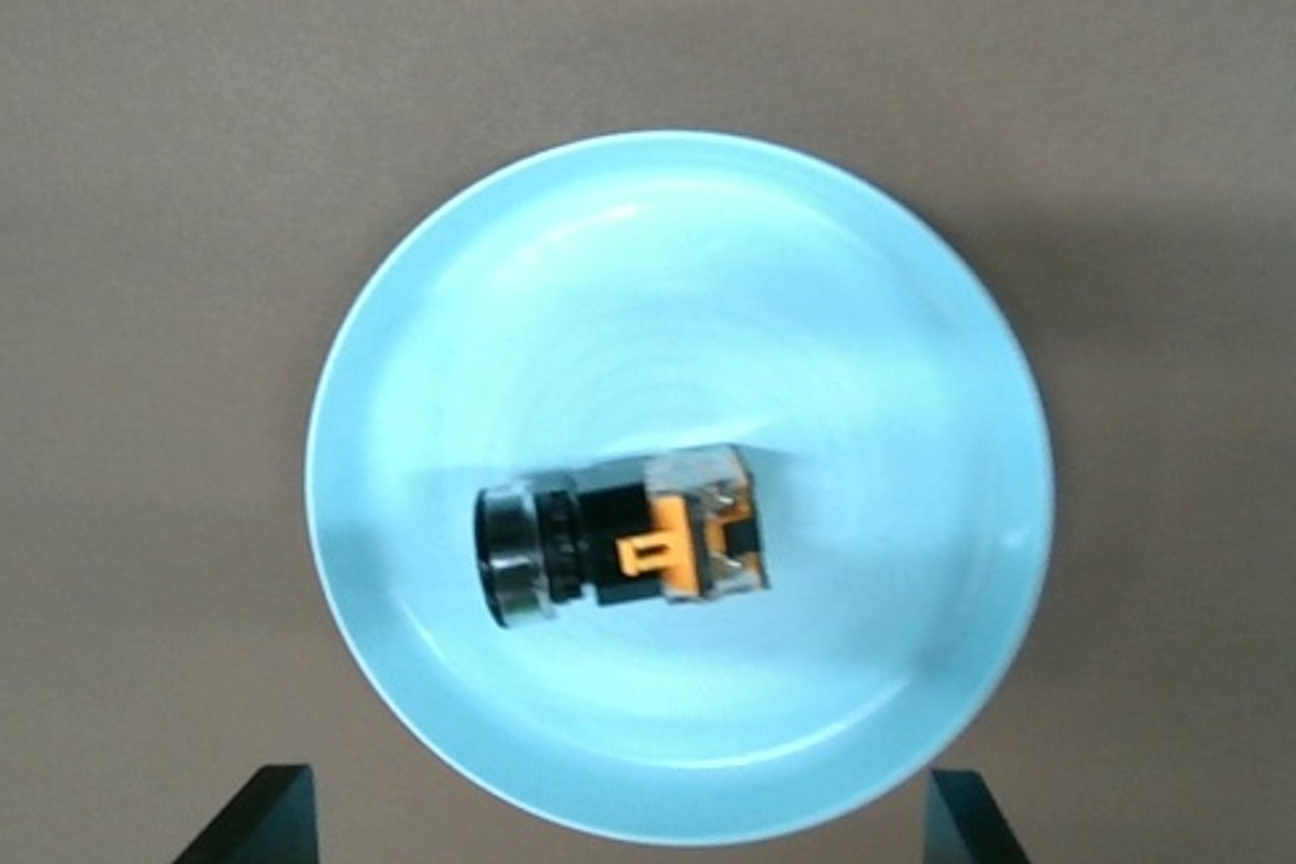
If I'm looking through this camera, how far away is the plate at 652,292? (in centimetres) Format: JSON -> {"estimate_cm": 26.0}
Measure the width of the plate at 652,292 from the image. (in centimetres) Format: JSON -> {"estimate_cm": 18.6}
